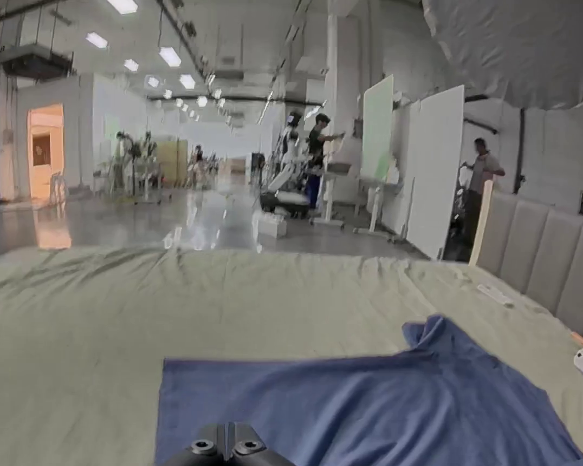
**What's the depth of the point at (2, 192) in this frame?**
Close to 191 in.

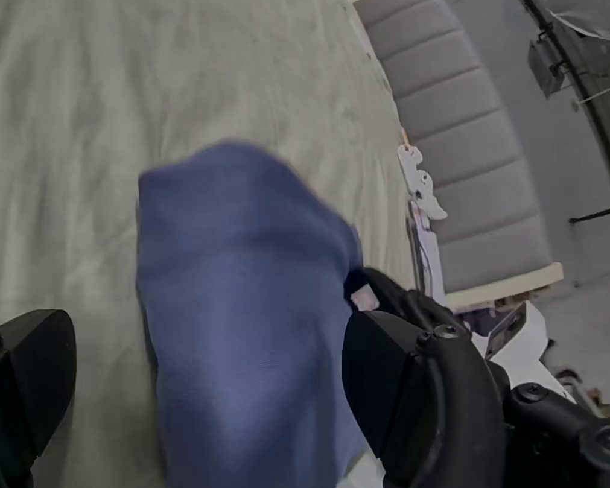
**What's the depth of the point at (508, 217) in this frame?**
Close to 37 in.

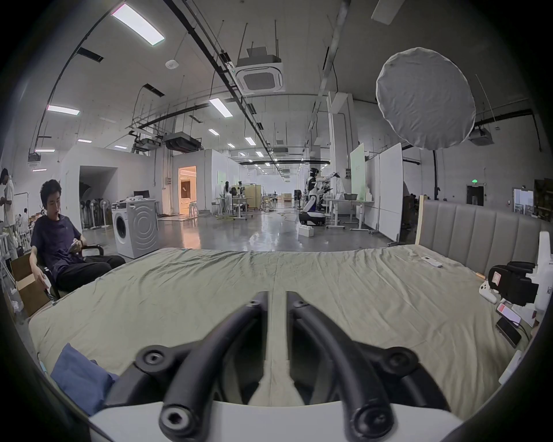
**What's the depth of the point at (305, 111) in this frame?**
Close to 234 in.

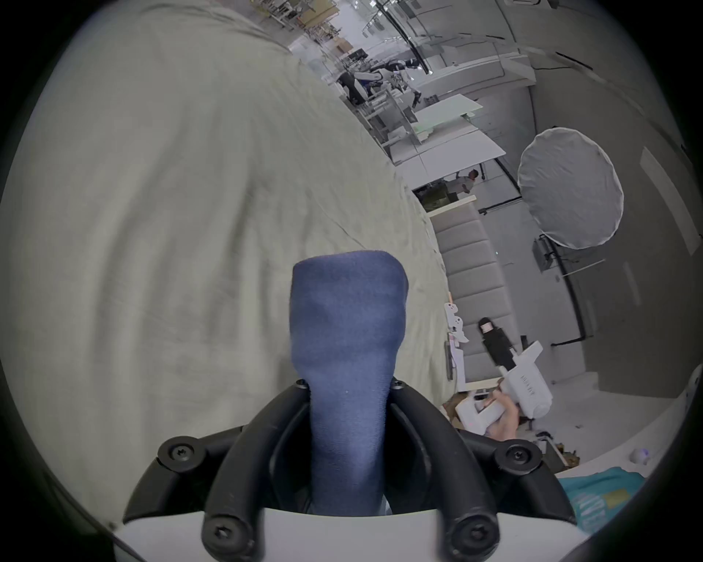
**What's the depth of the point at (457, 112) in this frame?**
Close to 105 in.

